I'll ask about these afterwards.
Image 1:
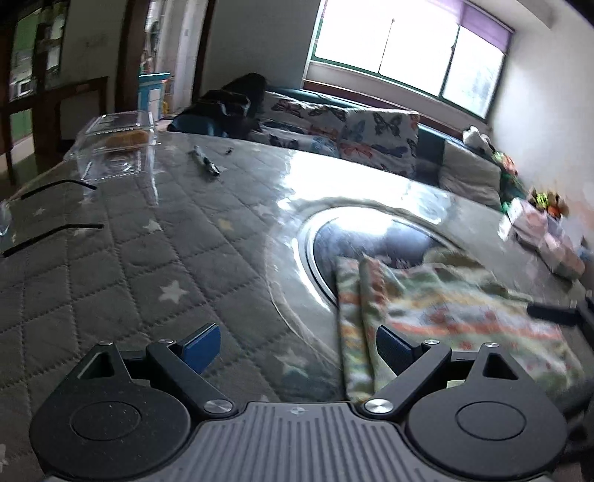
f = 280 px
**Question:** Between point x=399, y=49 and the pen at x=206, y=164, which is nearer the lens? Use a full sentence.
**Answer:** Weighing the pen at x=206, y=164 against point x=399, y=49 for camera distance, the nearer is the pen at x=206, y=164.

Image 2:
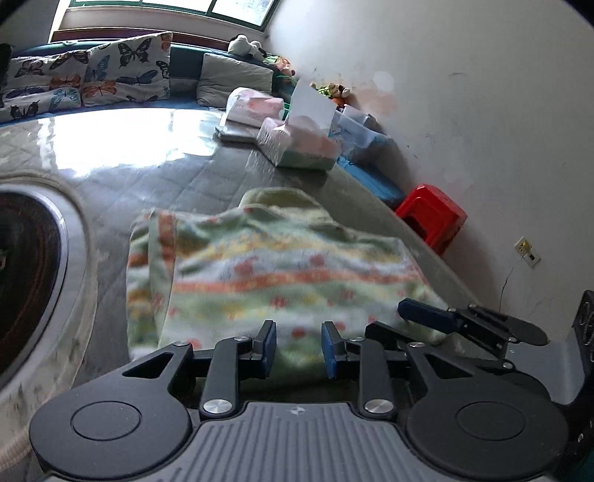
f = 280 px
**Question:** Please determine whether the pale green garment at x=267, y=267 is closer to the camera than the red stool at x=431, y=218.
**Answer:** Yes.

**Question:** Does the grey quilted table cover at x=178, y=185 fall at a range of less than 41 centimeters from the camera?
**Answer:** Yes.

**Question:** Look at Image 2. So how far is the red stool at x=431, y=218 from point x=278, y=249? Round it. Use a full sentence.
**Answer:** The direct distance between the red stool at x=431, y=218 and point x=278, y=249 works out to 127 centimeters.

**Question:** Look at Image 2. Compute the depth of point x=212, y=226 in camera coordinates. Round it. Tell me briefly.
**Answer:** The image puts point x=212, y=226 at a depth of 23 centimeters.

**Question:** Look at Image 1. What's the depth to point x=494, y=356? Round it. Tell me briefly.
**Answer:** The camera sees point x=494, y=356 at a depth of 8 centimeters.

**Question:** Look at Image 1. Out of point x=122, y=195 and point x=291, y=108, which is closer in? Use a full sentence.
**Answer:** When point x=122, y=195 and point x=291, y=108 are compared by distance to the camera, the closer is point x=122, y=195.

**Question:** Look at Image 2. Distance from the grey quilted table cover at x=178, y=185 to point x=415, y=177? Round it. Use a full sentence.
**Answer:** Point x=415, y=177 and the grey quilted table cover at x=178, y=185 sit about 165 centimeters from each other.

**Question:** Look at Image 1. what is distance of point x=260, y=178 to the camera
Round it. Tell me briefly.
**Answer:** Measured from the camera, point x=260, y=178 is 40 centimeters away.

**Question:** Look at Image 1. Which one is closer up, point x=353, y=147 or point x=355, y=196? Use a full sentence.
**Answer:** Of point x=353, y=147 and point x=355, y=196, nearest the camera position is point x=355, y=196.

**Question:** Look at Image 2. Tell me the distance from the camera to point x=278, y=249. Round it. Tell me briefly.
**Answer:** Along the camera's viewing axis, point x=278, y=249 is 23 centimeters out.

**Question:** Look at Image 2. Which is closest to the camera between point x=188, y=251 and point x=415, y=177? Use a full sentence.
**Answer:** In the comparison between point x=188, y=251 and point x=415, y=177, the closer to the camera is point x=188, y=251.

